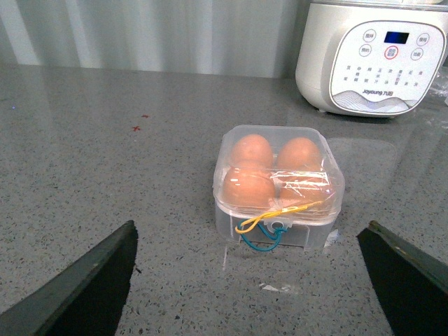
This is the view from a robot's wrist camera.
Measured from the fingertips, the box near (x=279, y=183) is 11.2 cm away.
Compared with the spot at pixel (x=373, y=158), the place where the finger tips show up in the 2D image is lower.
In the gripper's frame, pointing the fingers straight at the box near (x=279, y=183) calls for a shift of 3.3 cm to the right and 4.2 cm down.
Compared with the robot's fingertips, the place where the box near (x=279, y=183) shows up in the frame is higher.
